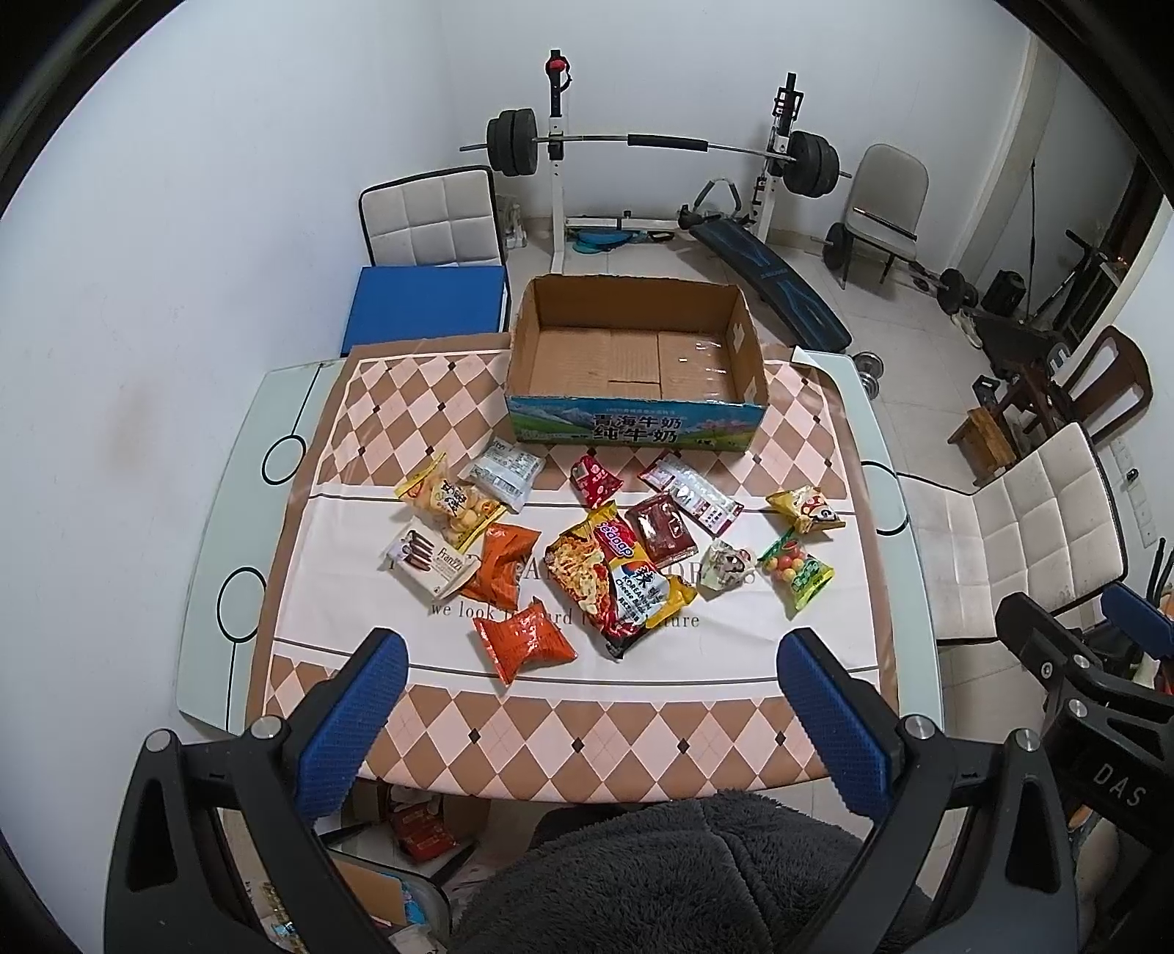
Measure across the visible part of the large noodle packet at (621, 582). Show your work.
Physical span ≈ 15.2 cm
Endpoints: (575, 525), (655, 625)
Span in pixels = √((655 − 575)² + (625 − 525)²) = 128 px
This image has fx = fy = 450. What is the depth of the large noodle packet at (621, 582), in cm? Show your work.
Depth = focal length × physical span ÷ span in pixels = 450 × 15.2 ÷ 128 = 53.4 cm
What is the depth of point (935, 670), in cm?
45.2
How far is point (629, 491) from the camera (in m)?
0.583
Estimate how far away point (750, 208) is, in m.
1.838
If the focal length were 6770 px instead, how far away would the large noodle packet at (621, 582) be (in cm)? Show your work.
Depth = focal length × physical span ÷ span in pixels = 6770 × 15.2 ÷ 128 = 803.9 cm
